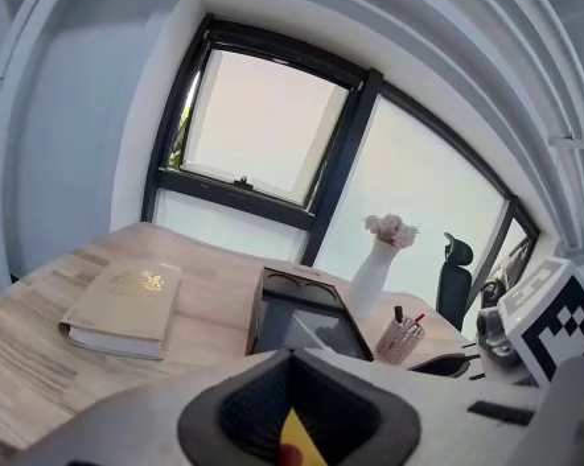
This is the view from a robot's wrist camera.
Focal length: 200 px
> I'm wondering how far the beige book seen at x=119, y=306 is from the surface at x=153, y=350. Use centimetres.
8.9
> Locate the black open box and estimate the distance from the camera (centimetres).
x=299, y=314, 36.7 cm
